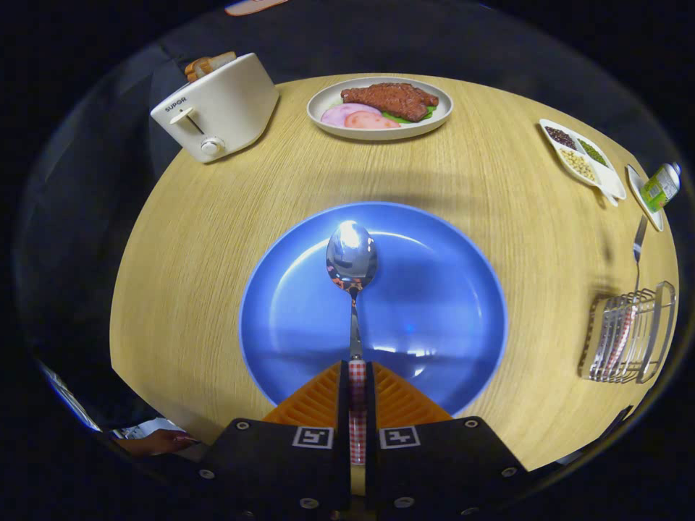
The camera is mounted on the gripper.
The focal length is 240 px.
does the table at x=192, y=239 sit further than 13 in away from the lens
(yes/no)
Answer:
no
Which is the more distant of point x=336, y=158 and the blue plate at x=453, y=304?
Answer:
point x=336, y=158
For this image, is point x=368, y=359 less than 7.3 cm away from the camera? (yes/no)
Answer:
no
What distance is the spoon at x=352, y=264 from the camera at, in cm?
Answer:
around 17.6 cm
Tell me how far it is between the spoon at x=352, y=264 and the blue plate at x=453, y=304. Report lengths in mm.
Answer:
around 86 mm
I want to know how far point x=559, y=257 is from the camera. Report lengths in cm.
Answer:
around 16.4 cm
